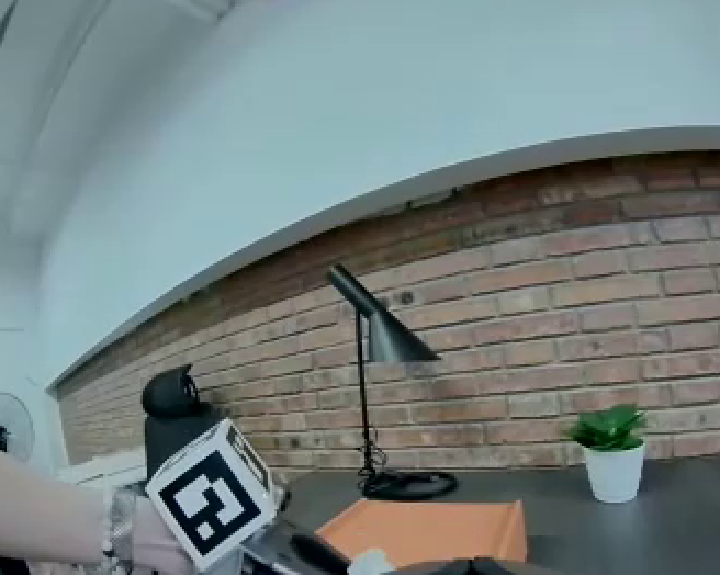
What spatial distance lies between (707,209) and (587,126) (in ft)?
1.077

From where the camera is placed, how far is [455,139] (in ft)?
2.310

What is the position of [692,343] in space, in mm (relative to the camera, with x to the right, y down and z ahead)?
(665, 66, 457)

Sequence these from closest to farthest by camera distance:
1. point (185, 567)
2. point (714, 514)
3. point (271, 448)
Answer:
1. point (185, 567)
2. point (714, 514)
3. point (271, 448)

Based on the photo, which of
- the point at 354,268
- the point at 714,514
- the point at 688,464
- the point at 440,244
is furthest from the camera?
the point at 354,268

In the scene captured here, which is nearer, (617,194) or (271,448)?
(617,194)

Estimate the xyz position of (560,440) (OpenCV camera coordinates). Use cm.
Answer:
(42.9, 31.9, 57.5)

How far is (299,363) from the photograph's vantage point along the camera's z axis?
3.418ft

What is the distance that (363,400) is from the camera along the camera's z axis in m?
0.713

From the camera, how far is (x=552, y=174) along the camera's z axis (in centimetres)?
70.4

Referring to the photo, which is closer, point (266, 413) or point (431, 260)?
point (431, 260)

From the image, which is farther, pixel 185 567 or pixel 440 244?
pixel 440 244

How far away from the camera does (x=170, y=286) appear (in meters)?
1.309

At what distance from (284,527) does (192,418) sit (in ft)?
3.497

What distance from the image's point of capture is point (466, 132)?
69.2 cm

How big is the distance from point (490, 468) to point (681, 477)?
431mm

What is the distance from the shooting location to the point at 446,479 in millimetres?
647

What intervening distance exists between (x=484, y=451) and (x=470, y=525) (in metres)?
0.412

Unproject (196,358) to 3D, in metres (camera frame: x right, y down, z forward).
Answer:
(-0.692, 0.261, 1.395)

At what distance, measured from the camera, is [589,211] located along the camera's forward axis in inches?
25.22

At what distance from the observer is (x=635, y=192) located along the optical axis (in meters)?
0.588

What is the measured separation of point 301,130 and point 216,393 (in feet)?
3.180

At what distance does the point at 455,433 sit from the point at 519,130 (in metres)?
0.691
